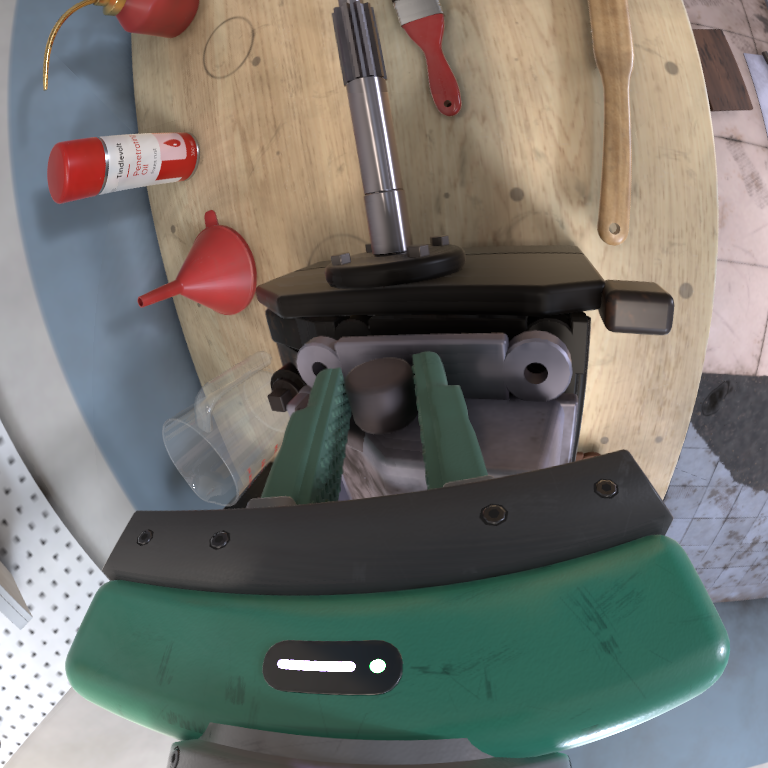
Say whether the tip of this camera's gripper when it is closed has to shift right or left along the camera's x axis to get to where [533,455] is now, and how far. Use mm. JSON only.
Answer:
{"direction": "right", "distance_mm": 51}

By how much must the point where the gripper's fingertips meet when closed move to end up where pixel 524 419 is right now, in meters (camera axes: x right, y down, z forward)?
(0.054, 0.014, -0.020)

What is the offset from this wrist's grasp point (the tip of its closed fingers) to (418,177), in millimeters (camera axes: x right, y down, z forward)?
(31, -176, 130)

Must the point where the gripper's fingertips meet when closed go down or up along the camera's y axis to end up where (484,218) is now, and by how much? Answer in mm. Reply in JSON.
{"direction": "up", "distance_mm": 136}

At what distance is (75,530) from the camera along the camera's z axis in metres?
0.33

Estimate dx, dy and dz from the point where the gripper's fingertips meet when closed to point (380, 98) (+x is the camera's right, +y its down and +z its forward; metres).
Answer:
(-0.001, -0.159, 0.012)

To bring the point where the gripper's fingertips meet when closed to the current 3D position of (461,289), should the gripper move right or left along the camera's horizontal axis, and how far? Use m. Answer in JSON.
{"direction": "right", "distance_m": 0.037}

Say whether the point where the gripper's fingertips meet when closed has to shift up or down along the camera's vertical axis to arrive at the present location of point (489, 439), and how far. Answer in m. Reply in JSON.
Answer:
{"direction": "down", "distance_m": 0.021}

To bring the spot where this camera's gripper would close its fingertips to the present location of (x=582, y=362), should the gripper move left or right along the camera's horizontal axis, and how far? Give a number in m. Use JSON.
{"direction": "right", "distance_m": 0.091}

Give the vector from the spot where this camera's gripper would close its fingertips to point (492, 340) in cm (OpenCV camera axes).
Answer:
(4.2, -1.5, -1.7)

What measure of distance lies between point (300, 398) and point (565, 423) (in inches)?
4.93

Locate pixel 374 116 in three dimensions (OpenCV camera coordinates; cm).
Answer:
(-0.5, -14.8, 16.9)

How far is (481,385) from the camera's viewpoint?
0.15 metres

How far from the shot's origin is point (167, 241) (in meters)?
0.43

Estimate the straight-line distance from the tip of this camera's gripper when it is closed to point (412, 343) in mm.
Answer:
20

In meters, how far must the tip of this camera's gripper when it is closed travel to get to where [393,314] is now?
0.05

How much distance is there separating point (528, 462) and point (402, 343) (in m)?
0.07

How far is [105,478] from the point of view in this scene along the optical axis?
38.6 centimetres

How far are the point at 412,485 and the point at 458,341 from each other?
0.188 ft

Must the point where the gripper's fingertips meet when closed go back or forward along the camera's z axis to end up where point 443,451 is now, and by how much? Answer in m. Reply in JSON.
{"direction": "back", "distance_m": 0.061}
